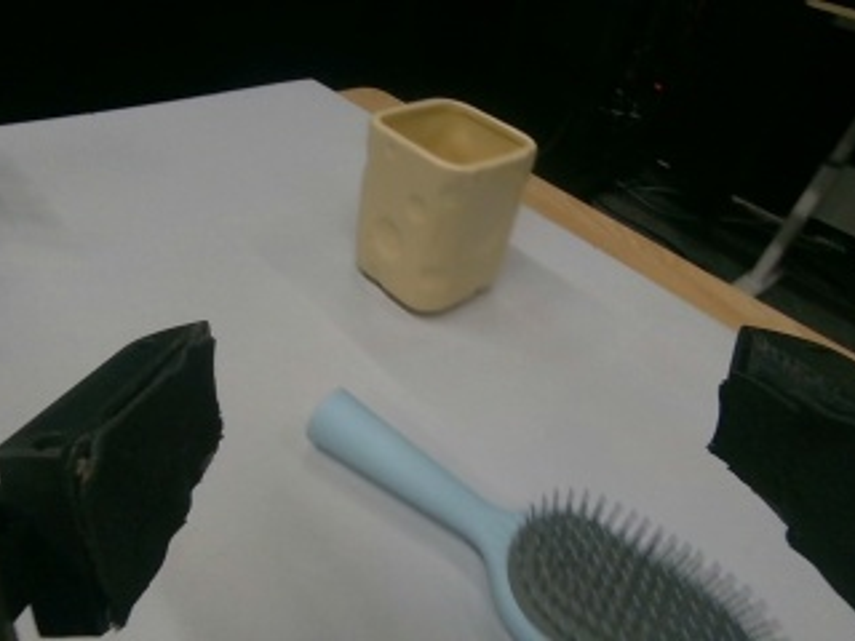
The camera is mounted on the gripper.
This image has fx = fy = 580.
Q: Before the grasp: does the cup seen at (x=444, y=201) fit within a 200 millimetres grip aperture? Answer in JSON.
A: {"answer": true}
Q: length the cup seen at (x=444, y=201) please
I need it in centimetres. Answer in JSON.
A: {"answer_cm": 14.3}
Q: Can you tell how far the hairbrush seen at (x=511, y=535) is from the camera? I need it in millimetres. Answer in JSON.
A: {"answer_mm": 257}
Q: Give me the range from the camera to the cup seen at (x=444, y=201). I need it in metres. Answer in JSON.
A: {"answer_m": 0.328}
